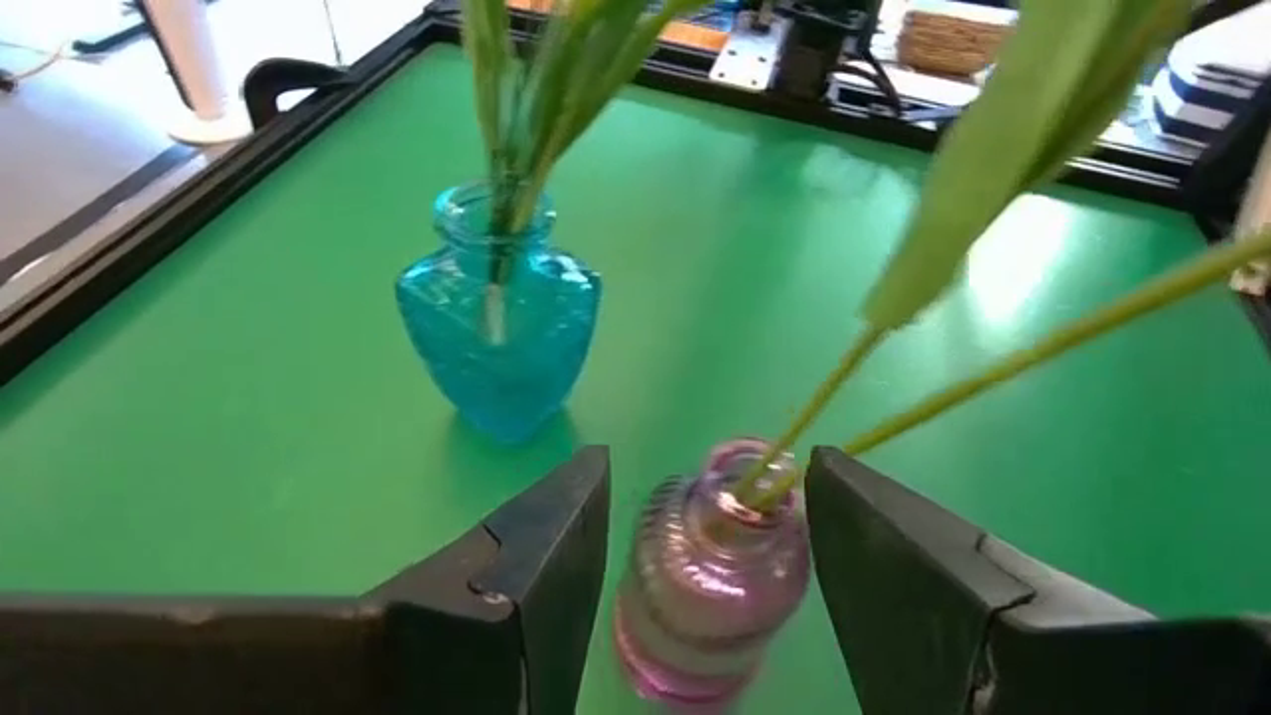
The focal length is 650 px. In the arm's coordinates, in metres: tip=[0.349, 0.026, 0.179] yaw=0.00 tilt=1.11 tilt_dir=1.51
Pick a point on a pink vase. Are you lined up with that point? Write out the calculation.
Pink vase: at (709, 576)
Where the gripper would land if lowered straight down: below the picture
Gap right in the picture ≈ 0.017 m
Gap up in the picture ≈ 0.018 m
Picture right, in the arm's axes = (cos(yaw), sin(yaw)) = (cos(0.00), sin(0.00)) = (1.000, 0.000)
Picture up, in the arm's axes = (-sin(yaw), cos(yaw)) = (0.000, 1.000)
Move = gap right × picture right + gap up × picture up = 0.017 × (1.000, 0.000) + 0.018 × (0.000, 1.000) = (0.017, 0.018) m
New position = tip + move = (0.349, 0.026) + (0.017, 0.018) = (0.366, 0.044) m
Length of the move = √(0.017² + 0.018²) = 0.025 m
Lined up (within 0.02 m)? 0.025 ≥ 0.02, so no
